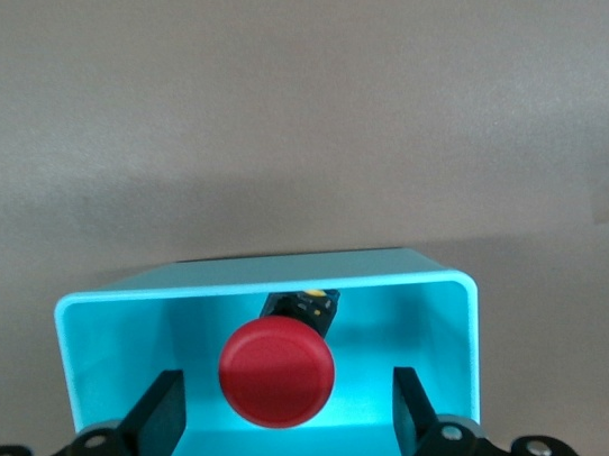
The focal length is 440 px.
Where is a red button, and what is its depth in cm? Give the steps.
Pixel: (275, 374)
Endpoints: (218, 372), (334, 372)
Span in the image = 334 - 218 = 116 px
Actual span ~ 3.8 cm
Distance from the camera = focal length * actual span / span in the image = 440 * 3.8 / 116 = 14.4 cm
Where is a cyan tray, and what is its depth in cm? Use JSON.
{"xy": [454, 317], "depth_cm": 15.7}
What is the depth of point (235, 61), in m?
0.200
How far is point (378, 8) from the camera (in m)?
0.194
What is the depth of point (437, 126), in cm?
20.0
